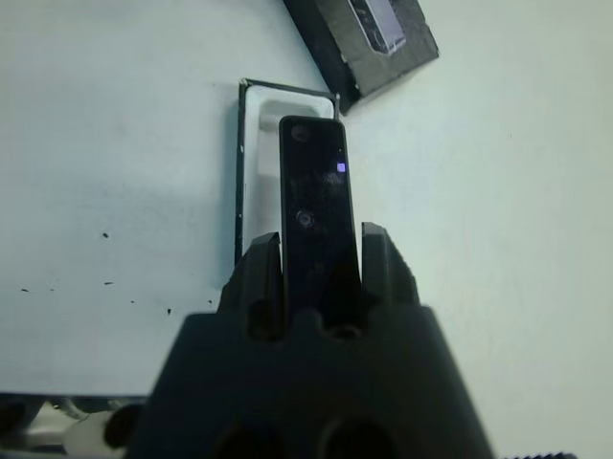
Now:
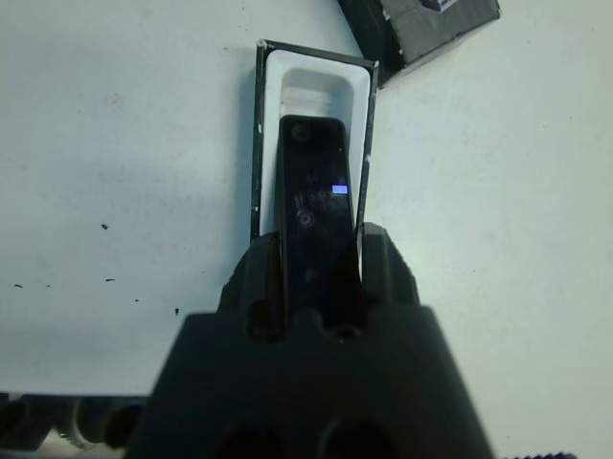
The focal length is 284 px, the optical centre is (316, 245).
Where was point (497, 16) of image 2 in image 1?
[437, 56]
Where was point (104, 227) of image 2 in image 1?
[105, 235]
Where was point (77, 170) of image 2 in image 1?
[82, 186]
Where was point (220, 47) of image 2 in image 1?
[208, 83]
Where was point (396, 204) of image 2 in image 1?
[362, 212]
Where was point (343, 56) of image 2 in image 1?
[310, 91]
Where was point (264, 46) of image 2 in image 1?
[245, 83]
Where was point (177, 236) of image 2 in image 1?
[170, 243]
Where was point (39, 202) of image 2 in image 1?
[47, 214]
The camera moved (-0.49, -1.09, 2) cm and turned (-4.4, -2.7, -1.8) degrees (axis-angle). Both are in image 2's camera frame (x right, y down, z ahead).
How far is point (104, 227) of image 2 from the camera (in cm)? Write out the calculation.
In image 1: (105, 235)
Lens distortion: small
With the camera's turn undone = (105, 235) rotated by (4.4, 2.7, 1.8) degrees = (125, 207)
Shift in x = 125 - 104 = 21 px
Pixels from centre = 125 - 316 = -191 px
Depth = (focal length * move right - pixels from centre * move ahead) / shift = (284 * (-0.49) - (-191) * 2) / 21 = (-139.16 - (-382)) / 21 = 242.84 / 21 = 11.6 cm
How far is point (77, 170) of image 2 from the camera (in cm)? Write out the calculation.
In image 1: (82, 186)
Lens distortion: small
With the camera's turn undone = (82, 186) rotated by (4.4, 2.7, 1.8) degrees = (102, 158)
Shift in x = 102 - 77 = 25 px
Pixels from centre = 102 - 316 = -214 px
Depth = (focal length * move right - pixels from centre * move ahead) / shift = (284 * (-0.49) - (-214) * 2) / 25 = (-139.16 - (-428)) / 25 = 288.84 / 25 = 11.6 cm
